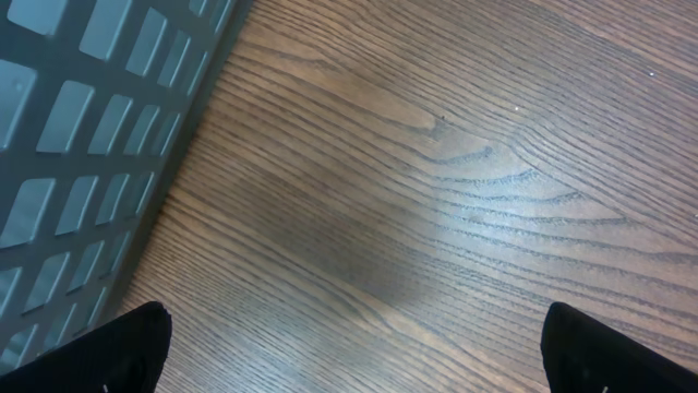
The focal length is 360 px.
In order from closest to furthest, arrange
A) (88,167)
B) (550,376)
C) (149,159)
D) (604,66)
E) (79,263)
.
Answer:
(550,376)
(88,167)
(79,263)
(149,159)
(604,66)

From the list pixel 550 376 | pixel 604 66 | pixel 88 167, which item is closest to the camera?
pixel 550 376

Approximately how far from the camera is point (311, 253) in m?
0.238

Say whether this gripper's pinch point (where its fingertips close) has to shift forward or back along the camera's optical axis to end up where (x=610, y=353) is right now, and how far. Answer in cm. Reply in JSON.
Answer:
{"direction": "back", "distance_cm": 2.8}

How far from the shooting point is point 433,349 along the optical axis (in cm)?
23.4

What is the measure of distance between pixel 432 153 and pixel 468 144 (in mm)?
23

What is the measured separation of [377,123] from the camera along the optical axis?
231 mm

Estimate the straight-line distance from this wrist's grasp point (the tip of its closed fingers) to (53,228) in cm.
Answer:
12.5

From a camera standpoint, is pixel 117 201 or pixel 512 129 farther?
pixel 512 129

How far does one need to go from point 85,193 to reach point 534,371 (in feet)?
0.890

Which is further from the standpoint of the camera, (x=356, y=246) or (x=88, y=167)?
(x=356, y=246)

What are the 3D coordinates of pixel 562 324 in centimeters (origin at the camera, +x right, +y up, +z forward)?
(4.9, -2.9, 8.1)

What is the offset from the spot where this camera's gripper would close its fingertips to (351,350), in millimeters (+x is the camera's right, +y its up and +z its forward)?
(2, -70, 144)

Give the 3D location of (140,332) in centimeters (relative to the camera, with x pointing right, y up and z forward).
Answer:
(-5.0, -3.2, 8.3)

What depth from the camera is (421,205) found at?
23.1 centimetres

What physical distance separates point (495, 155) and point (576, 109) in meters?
0.057

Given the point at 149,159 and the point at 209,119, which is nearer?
the point at 149,159

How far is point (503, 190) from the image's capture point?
22.6 centimetres

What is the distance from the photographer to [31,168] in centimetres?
11.5

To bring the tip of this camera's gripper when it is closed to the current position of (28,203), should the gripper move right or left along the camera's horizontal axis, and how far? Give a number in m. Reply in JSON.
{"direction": "left", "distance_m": 0.110}

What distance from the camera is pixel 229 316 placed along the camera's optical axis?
245mm

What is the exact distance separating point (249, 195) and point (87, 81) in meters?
0.127

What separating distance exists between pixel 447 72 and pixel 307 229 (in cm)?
13.7

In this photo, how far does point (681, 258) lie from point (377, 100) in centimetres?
21.4

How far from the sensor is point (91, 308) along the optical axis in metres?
0.198

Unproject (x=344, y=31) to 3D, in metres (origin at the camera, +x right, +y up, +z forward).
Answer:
(-0.004, 0.108, 0.230)

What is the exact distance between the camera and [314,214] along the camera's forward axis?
23.7cm
